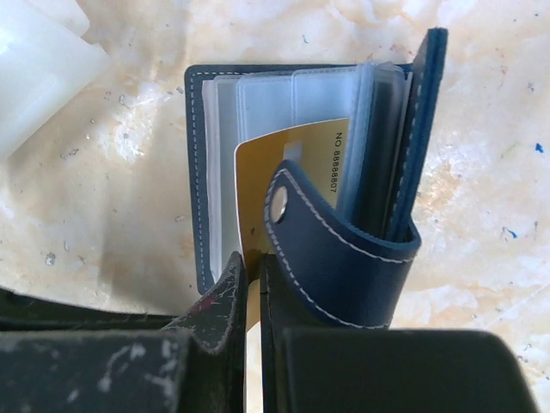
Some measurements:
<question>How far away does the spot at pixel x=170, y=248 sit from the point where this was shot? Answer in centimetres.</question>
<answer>18.2 centimetres.</answer>
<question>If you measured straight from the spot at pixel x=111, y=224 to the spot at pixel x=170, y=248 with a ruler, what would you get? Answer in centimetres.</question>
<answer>3.3 centimetres.</answer>
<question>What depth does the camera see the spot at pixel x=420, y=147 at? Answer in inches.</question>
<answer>4.4 inches.</answer>
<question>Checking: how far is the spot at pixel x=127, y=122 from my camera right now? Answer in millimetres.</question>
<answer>165 millimetres.</answer>
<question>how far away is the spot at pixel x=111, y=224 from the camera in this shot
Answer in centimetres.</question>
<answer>18.5 centimetres.</answer>
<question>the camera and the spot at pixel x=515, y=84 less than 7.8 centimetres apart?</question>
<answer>No.</answer>
